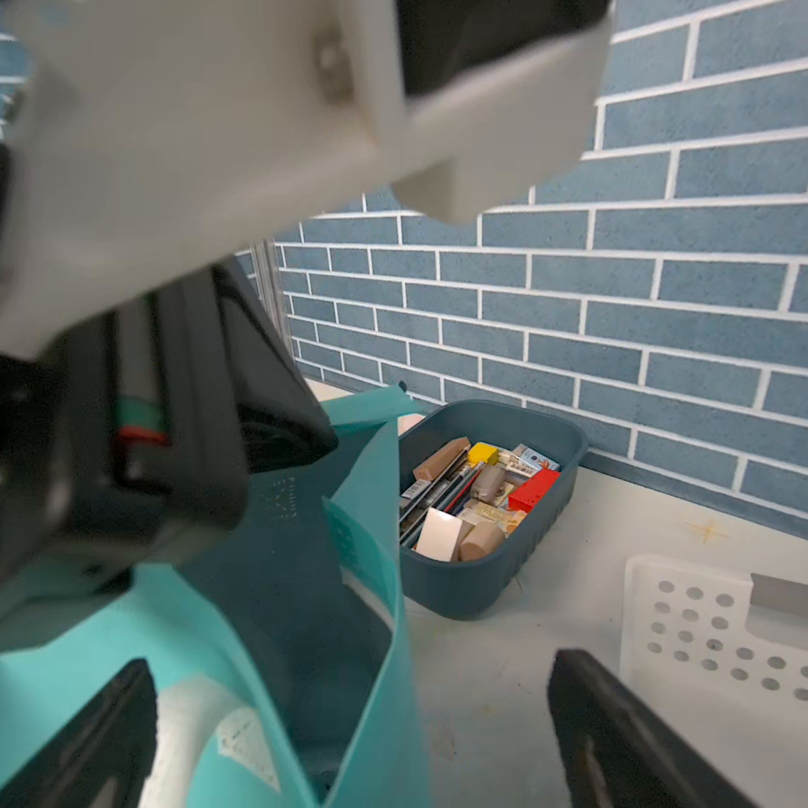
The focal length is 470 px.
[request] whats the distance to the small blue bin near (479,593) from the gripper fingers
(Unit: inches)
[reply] approximately 11.9 in
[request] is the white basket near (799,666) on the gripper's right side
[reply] yes
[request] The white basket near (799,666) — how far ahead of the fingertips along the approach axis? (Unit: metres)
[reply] approximately 0.117 m
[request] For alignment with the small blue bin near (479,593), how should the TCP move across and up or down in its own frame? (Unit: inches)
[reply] right: 4.0 in; down: 7.8 in
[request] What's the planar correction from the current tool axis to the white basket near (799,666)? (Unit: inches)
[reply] right: 10.1 in; down: 6.1 in
